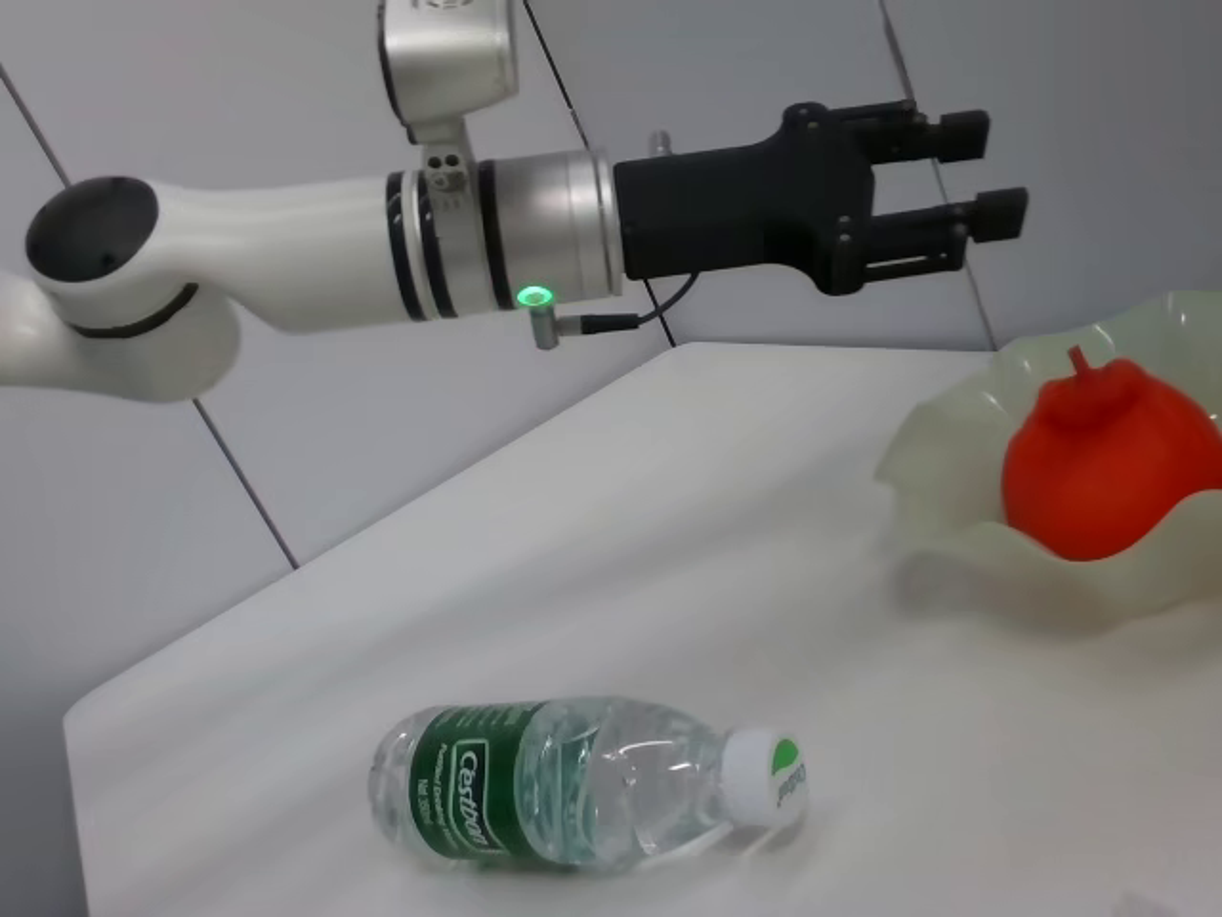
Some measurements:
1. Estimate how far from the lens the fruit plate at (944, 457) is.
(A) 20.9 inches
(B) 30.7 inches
(A) 20.9 inches
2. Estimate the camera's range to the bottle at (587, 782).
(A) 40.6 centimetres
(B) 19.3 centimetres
(A) 40.6 centimetres
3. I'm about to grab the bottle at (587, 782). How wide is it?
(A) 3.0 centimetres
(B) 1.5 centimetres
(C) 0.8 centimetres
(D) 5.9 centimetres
(D) 5.9 centimetres
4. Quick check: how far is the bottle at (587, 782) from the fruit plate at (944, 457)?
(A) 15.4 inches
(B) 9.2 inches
(B) 9.2 inches
